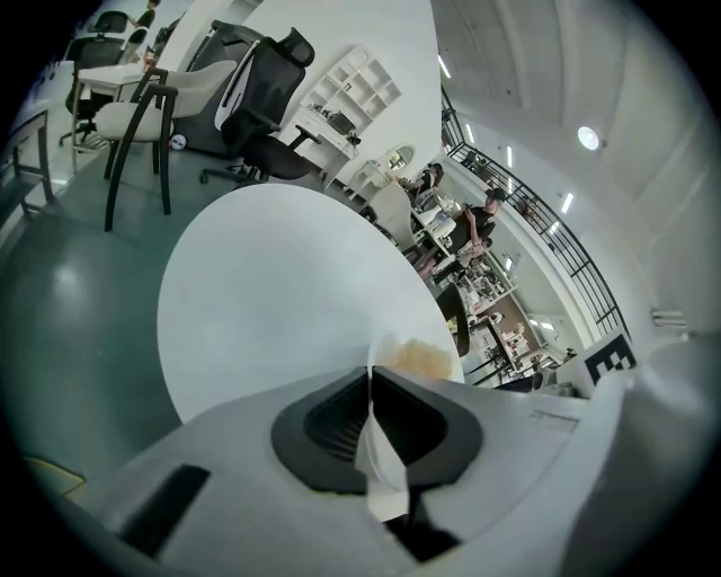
Tell me the distance from the viewpoint to the surface at <447, 299>. (in centimetres) A rough figure will do. Don't use digits. one hundred four centimetres
Estimate how far from the lens the surface at <328, 161> is. (in centimetres) A rough figure will do. Don't use digits. two hundred ten centimetres
Compute the depth of the surface at <391, 149> in camera coordinates. (in centimetres) A rough figure will do. Don't use digits. two hundred thirty-three centimetres
Which one is closer to the lens, the surface at <450, 154> or the surface at <390, 218>, in this image? the surface at <390, 218>
Which is at a greater distance from the camera, the surface at <447, 135> or the surface at <337, 177>? the surface at <447, 135>
Please compute the straight-line distance between the surface at <391, 149> and the surface at <447, 135>. (in centimetres) A rough figure will do. Don't use digits. two hundred eighty-two centimetres
